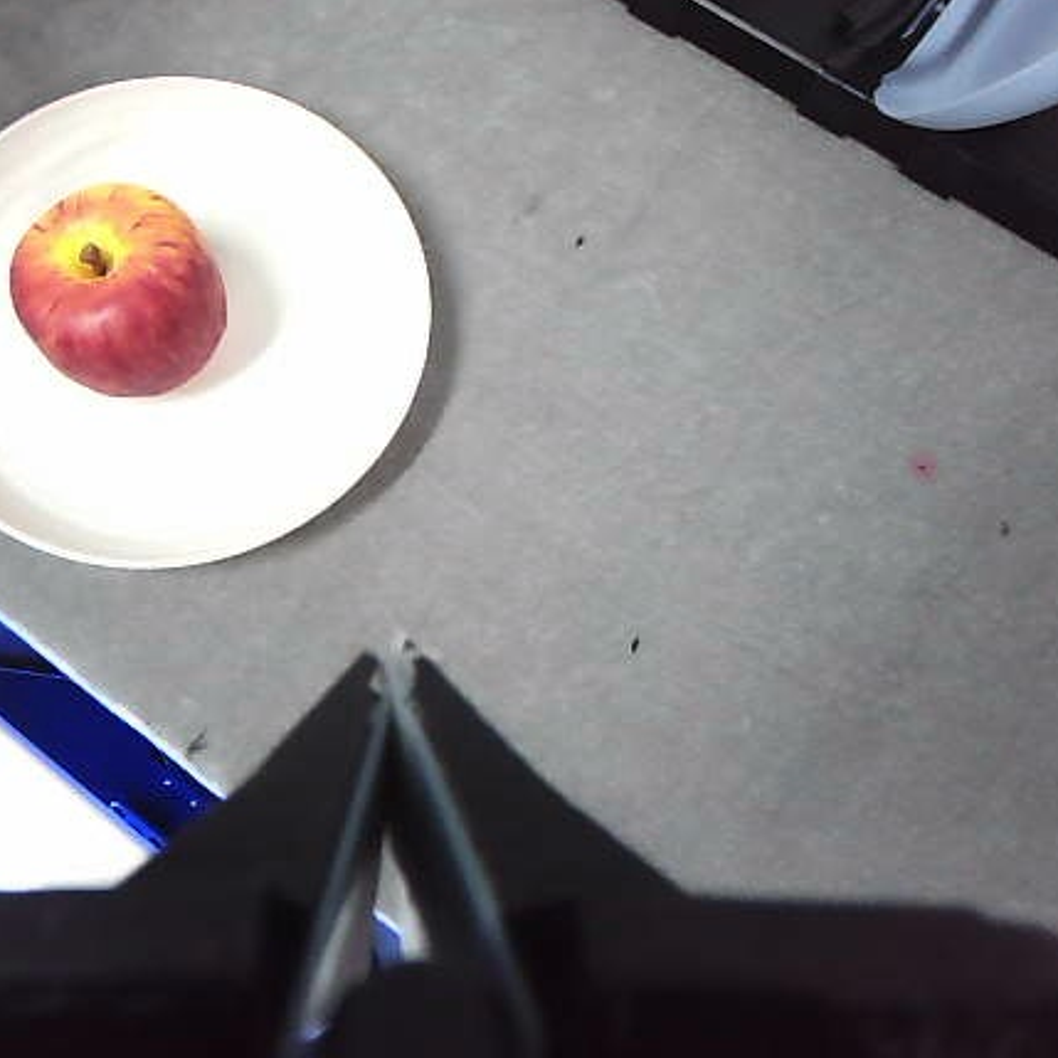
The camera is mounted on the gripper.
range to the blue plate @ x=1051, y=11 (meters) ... 0.361
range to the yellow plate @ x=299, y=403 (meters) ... 0.430
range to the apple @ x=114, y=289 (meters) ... 0.370
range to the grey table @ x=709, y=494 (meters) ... 0.427
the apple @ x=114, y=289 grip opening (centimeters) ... 6.7
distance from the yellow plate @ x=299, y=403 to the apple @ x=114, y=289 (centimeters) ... 8.9
